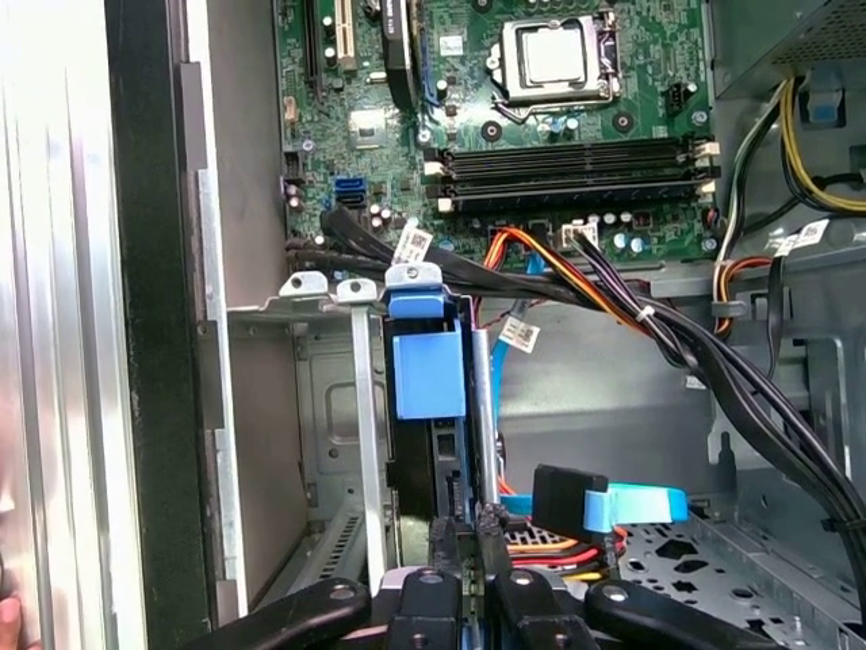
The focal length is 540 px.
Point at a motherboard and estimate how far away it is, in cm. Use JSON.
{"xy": [458, 121], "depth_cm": 30.4}
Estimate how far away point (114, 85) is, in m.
0.149
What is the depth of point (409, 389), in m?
0.164
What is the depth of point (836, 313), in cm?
21.6
